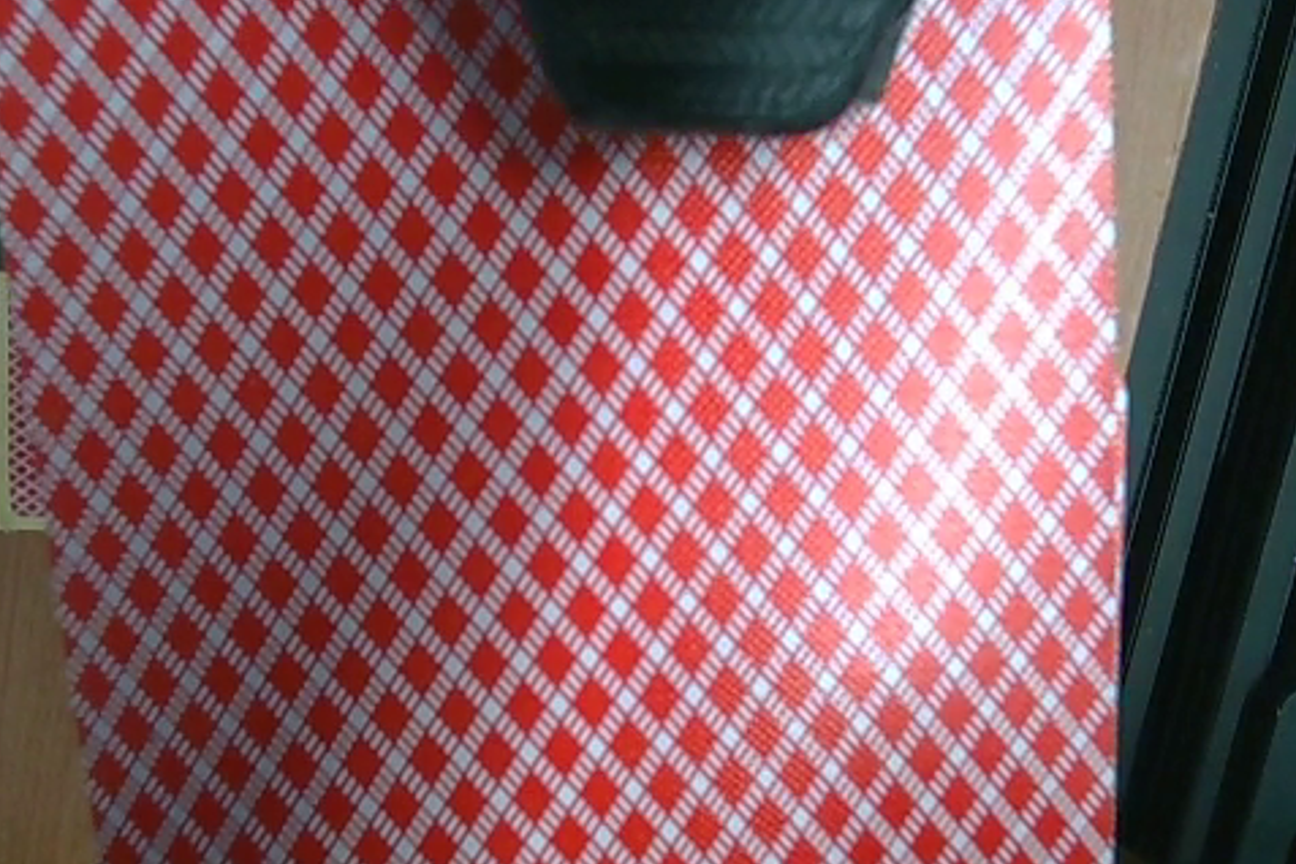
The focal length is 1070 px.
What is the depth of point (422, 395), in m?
0.06
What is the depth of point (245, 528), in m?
0.06
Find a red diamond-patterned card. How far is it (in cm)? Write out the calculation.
Pixel: (585, 533)
Edge pixels: (49, 474), (1119, 465)
Apparent size = √((1119 − 49)² + (474 − 465)²) = 1070 px
Actual size ≈ 6.4 cm
Distance from the camera = focal length × actual size ÷ apparent size = 1070 × 6.4 ÷ 1070 = 6.4 cm
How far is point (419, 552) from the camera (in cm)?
6.3
